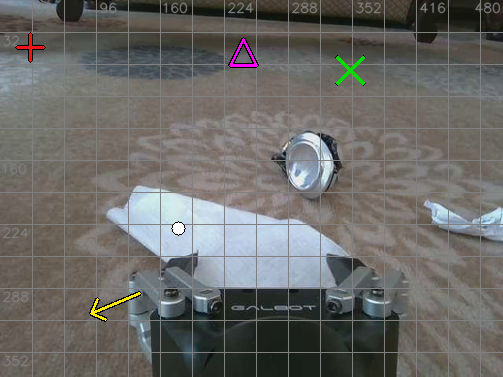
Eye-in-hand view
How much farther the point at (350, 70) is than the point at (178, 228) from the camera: 21.3 in.
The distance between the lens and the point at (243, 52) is 36.3 in.
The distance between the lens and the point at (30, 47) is 32.0 in.
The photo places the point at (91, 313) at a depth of 7.8 in.
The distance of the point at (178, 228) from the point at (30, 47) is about 34.2 in.
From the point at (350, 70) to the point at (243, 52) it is 12.8 in.
